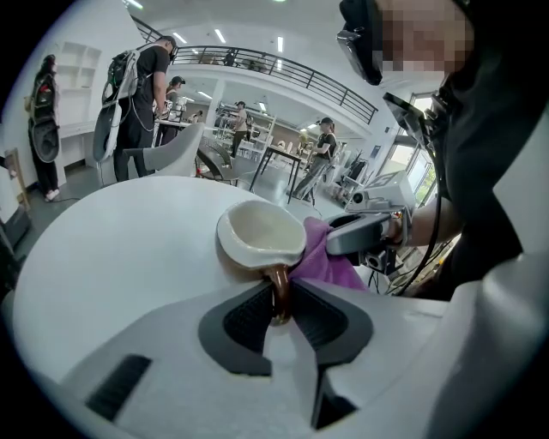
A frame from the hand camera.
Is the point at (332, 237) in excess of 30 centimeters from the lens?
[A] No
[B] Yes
[A] No

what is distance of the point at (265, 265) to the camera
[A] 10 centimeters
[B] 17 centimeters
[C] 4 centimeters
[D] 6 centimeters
[A] 10 centimeters

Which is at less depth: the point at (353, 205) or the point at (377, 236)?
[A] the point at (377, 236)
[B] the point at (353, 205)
[A] the point at (377, 236)

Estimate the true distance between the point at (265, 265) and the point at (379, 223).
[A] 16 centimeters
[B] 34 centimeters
[A] 16 centimeters

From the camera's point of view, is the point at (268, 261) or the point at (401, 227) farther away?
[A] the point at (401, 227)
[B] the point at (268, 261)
[A] the point at (401, 227)

